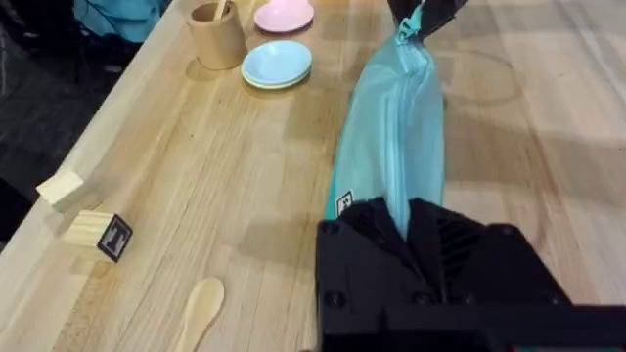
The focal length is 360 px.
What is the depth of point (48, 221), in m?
0.309
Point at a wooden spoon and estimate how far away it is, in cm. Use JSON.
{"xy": [201, 308], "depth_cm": 25.0}
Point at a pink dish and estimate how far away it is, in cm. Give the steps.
Position in the image: (285, 15)
Edge pixels: (253, 17), (313, 17)
Size in pixels = 313 - 253 = 60 px
Physical size ~ 7.9 cm
Distance from the camera = focal length * physical size / size in pixels = 360 * 7.9 / 60 = 47.4 cm
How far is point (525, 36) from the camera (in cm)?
41.6
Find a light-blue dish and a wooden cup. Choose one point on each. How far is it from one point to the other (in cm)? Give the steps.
Light-blue dish: pixel (277, 64), depth ~ 40.7 cm
Wooden cup: pixel (217, 36), depth ~ 39.1 cm
Offset across the image ~ 6.9 cm
Depth offset = 40.7 - 39.1 = 1.6 cm
Straight-line distance = sqrt(offset across the image**2 + depth offset**2) = sqrt(6.9**2 + 1.6**2) = 7.1 cm
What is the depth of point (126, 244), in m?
0.289
